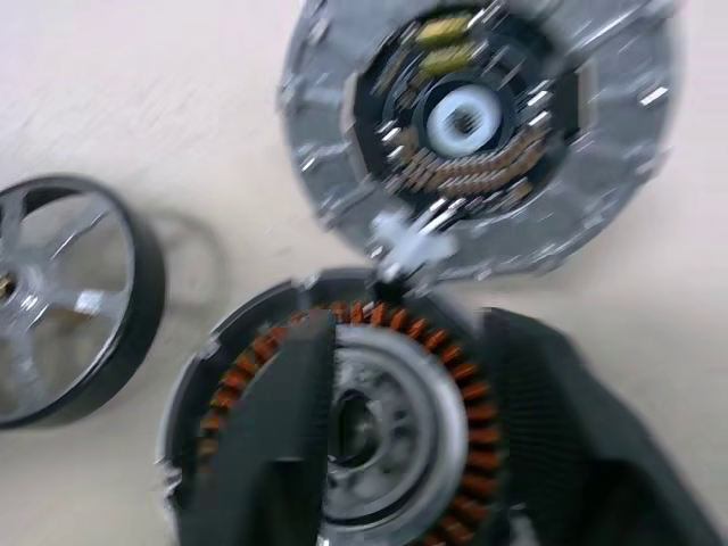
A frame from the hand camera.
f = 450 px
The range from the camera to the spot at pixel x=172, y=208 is 19 centimetres.
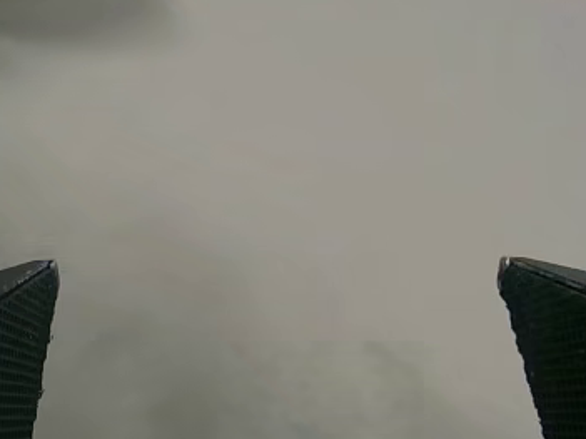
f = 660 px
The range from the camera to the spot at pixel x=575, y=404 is 9 centimetres.
